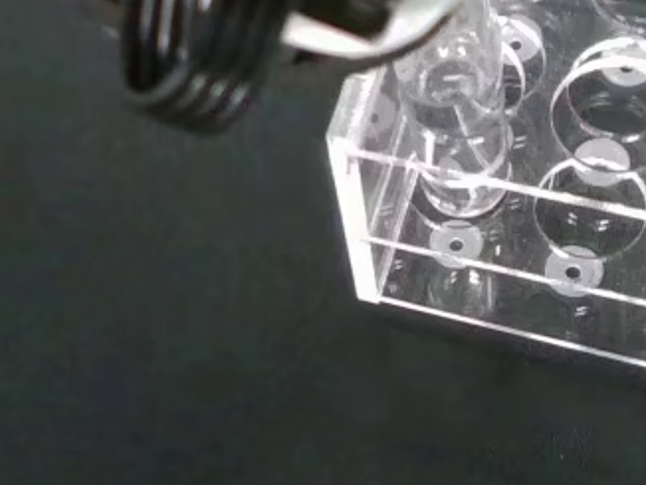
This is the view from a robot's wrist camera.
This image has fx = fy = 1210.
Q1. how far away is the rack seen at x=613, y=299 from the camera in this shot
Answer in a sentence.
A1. That's 25.6cm.

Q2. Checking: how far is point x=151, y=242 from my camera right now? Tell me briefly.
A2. About 27.2cm from the camera.

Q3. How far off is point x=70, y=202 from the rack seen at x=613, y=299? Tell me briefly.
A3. Close to 12.2cm.

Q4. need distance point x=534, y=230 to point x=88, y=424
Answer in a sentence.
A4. It comes to 10.4cm.

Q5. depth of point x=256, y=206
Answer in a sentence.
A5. The camera is 27.3cm from point x=256, y=206.

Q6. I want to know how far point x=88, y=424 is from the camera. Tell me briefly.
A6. Approximately 25.7cm.

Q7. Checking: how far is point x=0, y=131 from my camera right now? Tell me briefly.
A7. 28.6cm.

